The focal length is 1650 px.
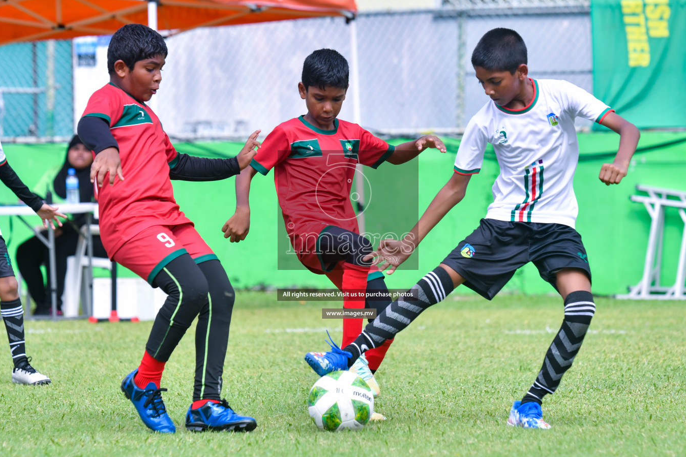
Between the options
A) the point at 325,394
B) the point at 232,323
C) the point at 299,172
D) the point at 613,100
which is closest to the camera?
the point at 325,394

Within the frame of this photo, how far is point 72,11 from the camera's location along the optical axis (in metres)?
19.4

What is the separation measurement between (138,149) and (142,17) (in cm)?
1314

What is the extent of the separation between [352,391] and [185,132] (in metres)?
17.2

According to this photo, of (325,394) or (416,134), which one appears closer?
(325,394)

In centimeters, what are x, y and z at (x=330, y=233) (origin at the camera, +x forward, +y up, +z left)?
(815, -2, 6)

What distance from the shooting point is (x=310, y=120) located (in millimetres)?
8565

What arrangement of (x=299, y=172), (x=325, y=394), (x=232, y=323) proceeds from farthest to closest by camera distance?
(x=232, y=323)
(x=299, y=172)
(x=325, y=394)

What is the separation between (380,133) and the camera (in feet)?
60.4

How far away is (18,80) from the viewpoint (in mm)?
24069

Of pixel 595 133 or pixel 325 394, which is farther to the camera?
pixel 595 133

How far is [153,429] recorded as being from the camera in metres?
6.59

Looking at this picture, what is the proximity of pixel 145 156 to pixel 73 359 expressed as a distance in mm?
4241

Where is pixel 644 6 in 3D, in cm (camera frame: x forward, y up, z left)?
(1741, 235, -318)

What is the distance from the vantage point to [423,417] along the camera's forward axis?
23.4 feet

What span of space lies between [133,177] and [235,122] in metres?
17.0

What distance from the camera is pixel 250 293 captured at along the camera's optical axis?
61.9 feet

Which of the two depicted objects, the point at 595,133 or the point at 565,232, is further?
the point at 595,133

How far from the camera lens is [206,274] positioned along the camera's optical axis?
681cm

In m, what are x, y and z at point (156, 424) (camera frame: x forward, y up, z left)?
(6.57, -0.78, 0.74)

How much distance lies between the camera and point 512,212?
7.15 m

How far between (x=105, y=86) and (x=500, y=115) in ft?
5.70

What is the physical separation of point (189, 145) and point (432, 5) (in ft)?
19.4
